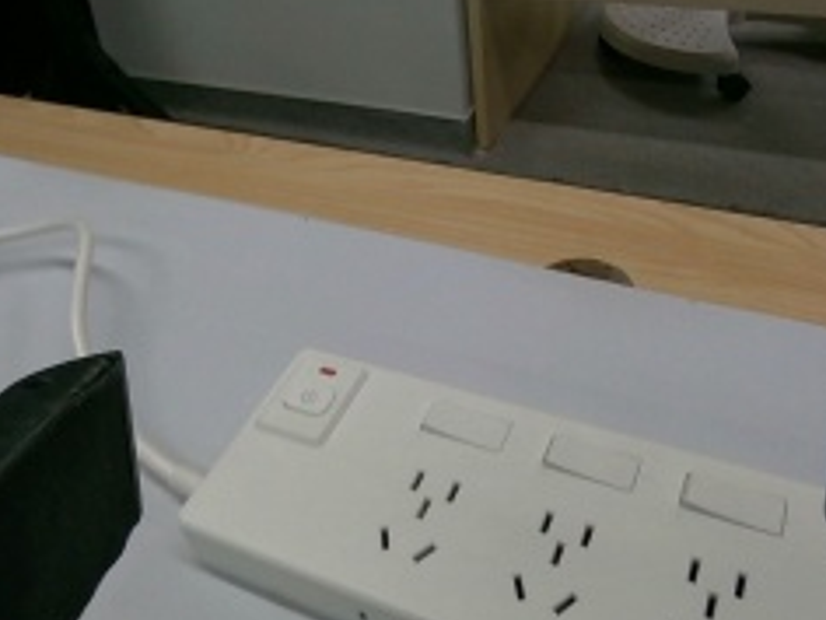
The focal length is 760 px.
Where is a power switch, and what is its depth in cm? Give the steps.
Location: (320, 387)
Edge pixels: (287, 436), (336, 363)
Size in pixels = sqrt((336 - 287)**2 + (436 - 363)**2) = 88 px
True size ~ 3.4 cm
Depth = focal length * true size / size in pixels = 760 * 3.4 / 88 = 29.4 cm
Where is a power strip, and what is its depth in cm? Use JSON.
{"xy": [600, 569], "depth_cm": 22.2}
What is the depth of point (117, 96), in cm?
147.6
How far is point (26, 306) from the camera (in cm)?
38.2
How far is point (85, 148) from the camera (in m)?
0.54
